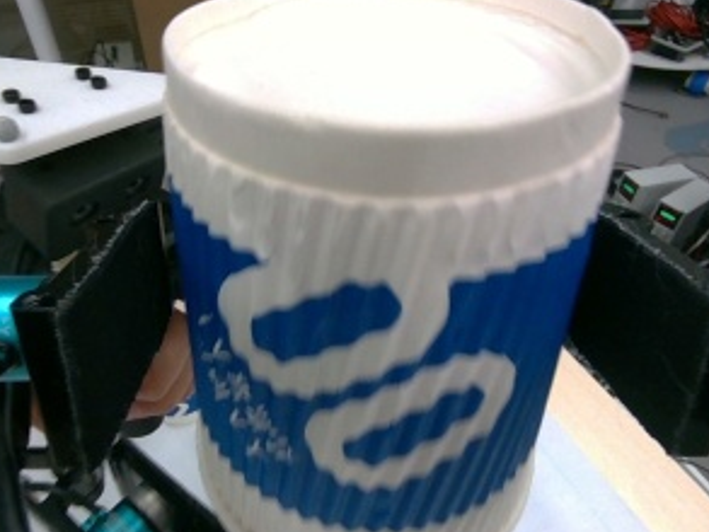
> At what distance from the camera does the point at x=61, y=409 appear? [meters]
Approximately 0.072 m
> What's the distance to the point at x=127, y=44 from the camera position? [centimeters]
Approximately 214.8 cm
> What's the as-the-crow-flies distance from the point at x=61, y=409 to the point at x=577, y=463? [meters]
Approximately 0.432 m
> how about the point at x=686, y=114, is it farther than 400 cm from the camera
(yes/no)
No
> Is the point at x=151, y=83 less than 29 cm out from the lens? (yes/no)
Yes
